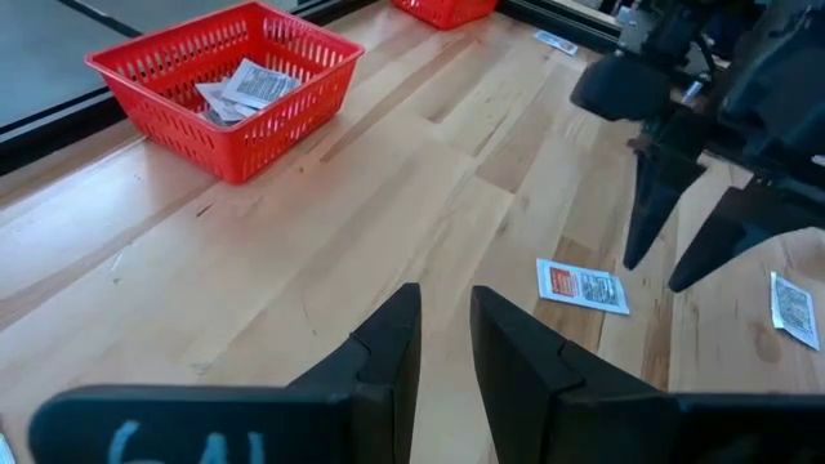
(1) Find the distance between the red bin at [152, 68] and the camera.
Solution: 29.1 centimetres
(2) Find the distance between the white packet at [576, 285] and the camera.
Solution: 28.4 centimetres
(3) Give me a length estimate for the white packet at [576, 285].
Solution: 6.2 centimetres
